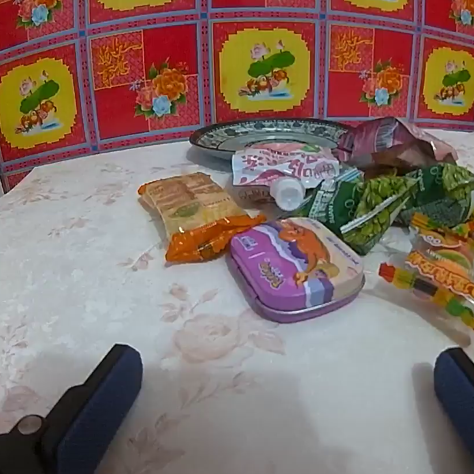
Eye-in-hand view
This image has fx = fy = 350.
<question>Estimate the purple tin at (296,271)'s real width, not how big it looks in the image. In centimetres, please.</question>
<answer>5.1 cm</answer>
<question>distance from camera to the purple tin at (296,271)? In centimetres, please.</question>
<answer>14.0 cm</answer>
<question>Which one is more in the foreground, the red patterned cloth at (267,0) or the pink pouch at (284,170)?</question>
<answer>the pink pouch</answer>
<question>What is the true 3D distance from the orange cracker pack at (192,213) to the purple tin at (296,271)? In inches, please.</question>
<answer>2.6 in</answer>
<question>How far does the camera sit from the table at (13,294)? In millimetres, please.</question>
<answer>144 mm</answer>
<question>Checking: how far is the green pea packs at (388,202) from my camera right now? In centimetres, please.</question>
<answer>16.6 cm</answer>
